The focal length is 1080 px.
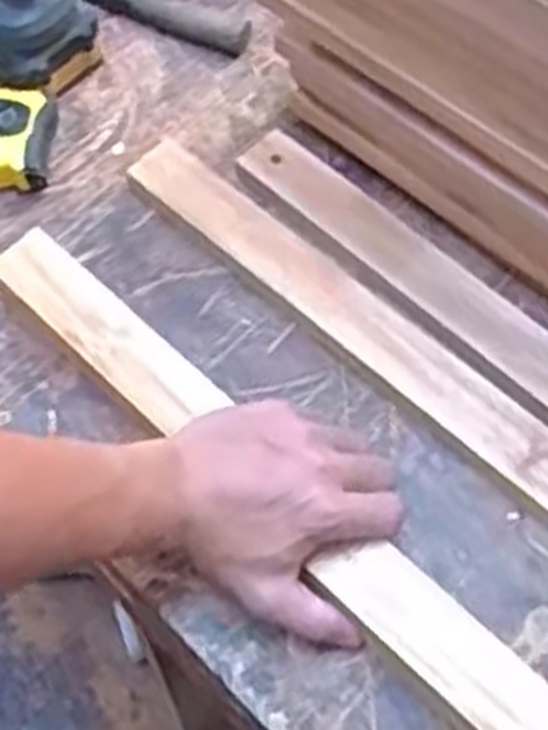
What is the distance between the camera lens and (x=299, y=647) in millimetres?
597

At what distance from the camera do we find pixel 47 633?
146.9 cm

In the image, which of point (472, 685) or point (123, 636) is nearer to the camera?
point (472, 685)

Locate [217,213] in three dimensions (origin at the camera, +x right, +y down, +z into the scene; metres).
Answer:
(-0.036, -0.098, 0.693)

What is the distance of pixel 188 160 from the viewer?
728 mm

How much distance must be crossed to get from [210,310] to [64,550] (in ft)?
0.824

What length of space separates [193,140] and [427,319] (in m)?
0.214

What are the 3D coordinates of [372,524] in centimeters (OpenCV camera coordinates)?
(5.1, 8.1, 57.7)

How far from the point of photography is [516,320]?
2.266ft

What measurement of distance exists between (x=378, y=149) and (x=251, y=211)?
0.313 ft

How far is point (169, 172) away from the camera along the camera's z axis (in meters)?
0.722

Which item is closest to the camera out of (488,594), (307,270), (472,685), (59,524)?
(59,524)

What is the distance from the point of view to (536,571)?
0.615m

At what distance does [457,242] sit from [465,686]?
28.8 cm

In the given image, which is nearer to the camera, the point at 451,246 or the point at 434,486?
the point at 434,486

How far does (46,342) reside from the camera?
0.677 metres

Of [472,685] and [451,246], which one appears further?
[451,246]

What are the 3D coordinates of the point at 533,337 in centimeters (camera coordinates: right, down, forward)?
(16.1, -1.8, 68.2)

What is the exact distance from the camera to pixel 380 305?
2.252 ft

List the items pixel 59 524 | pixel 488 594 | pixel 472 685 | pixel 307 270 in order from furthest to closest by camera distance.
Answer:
pixel 307 270
pixel 488 594
pixel 472 685
pixel 59 524

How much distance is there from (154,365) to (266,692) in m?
0.190

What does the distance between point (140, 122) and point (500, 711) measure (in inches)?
17.86

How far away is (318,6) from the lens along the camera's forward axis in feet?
2.092
